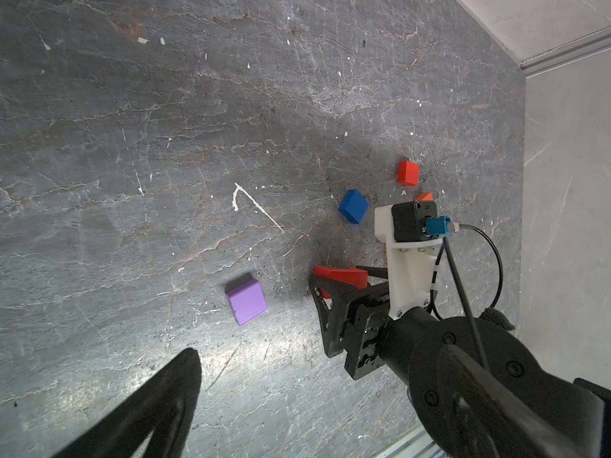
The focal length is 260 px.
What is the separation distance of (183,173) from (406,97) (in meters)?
0.33

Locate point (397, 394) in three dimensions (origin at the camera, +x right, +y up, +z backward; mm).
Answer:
(142, -235, -394)

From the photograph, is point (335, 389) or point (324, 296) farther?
point (335, 389)

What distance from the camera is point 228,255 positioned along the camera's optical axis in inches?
9.93

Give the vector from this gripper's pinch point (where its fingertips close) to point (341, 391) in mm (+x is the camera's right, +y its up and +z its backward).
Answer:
(42, -147, -237)

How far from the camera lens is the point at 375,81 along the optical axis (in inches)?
13.48

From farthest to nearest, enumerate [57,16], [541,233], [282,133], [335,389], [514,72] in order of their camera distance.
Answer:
[541,233], [514,72], [335,389], [282,133], [57,16]

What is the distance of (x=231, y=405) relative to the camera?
261mm

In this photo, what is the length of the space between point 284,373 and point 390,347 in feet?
0.43

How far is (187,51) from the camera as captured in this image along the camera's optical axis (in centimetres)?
22.4

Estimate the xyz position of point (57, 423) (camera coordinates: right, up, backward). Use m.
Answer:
(-0.174, -0.127, -0.198)

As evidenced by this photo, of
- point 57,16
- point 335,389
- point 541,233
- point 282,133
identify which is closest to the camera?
point 57,16

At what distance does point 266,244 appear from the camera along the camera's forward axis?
0.27m

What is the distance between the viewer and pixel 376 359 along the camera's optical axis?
23.1 cm

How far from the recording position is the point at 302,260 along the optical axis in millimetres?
295

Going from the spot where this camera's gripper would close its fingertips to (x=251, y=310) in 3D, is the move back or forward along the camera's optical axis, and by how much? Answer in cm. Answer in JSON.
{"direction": "forward", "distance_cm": 15.5}

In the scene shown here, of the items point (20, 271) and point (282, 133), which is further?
point (282, 133)

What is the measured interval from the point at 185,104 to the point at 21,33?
99 mm

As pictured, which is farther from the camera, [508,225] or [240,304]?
[508,225]

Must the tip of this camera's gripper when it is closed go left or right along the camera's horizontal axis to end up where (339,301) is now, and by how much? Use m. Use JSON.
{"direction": "right", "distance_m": 0.025}

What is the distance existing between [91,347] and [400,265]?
0.809 feet

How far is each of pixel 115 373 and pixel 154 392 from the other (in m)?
0.18

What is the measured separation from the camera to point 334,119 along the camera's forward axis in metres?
0.31

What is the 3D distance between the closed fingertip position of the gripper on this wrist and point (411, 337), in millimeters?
141

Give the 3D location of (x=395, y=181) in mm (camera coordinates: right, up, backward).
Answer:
(136, 67, -372)

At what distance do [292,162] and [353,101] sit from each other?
121 millimetres

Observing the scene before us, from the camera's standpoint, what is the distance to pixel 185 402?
94 millimetres
